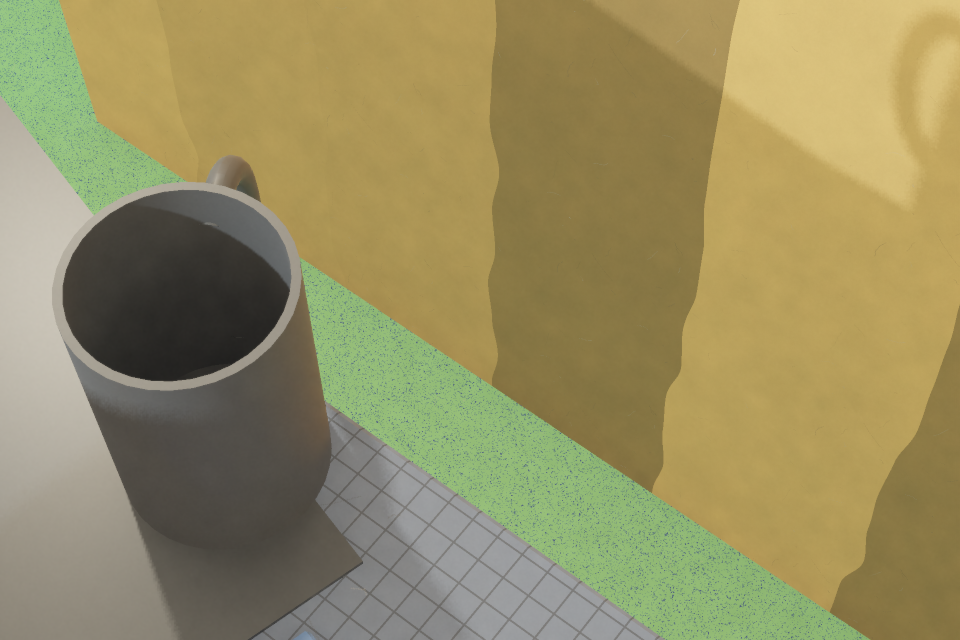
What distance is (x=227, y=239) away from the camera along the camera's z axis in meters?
0.55

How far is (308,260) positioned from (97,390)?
961mm

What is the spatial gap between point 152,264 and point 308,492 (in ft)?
0.31

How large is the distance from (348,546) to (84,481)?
0.10 metres

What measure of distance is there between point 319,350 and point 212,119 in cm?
20.7

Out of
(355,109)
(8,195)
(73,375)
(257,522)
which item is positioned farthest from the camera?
(355,109)

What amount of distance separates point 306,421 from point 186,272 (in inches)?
2.55

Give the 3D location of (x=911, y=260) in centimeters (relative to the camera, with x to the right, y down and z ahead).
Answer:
(23.3, -3.2, 93.2)

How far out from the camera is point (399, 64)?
3.727 feet

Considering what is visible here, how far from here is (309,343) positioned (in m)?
0.54

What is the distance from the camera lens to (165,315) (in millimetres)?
584

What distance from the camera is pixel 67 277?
1.698 ft

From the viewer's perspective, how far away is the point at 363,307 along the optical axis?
56.96 inches

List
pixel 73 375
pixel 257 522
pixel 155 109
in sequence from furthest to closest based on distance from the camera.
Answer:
pixel 155 109 > pixel 73 375 > pixel 257 522

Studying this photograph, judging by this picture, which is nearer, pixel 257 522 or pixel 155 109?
pixel 257 522

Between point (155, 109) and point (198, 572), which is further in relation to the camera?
point (155, 109)

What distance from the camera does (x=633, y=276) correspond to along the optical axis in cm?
113.5

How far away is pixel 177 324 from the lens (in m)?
0.59

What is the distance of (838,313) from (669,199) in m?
0.12

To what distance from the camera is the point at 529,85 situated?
1053 millimetres

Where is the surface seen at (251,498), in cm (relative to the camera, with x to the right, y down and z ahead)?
(-7.4, 5.8, 56.0)

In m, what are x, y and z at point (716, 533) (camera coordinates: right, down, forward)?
(0.182, 0.165, 1.330)
